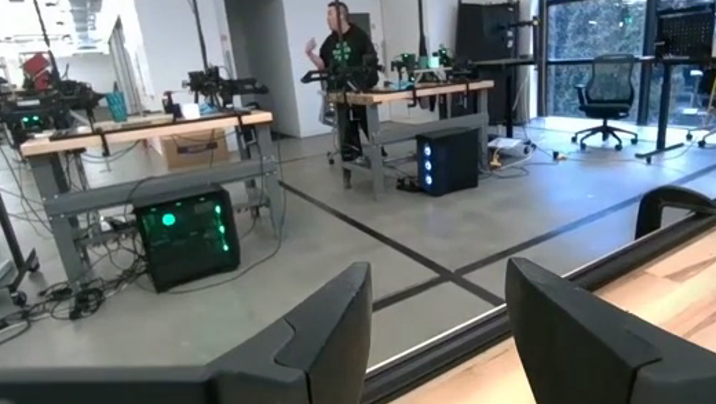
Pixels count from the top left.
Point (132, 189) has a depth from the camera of 2.3 meters.
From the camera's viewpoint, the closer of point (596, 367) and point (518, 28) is point (596, 367).
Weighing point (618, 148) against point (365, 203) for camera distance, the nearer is point (365, 203).
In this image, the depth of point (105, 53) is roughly 4.5 meters.
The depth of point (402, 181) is 3.7 meters.
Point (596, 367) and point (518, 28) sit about 4.9 meters from each other.
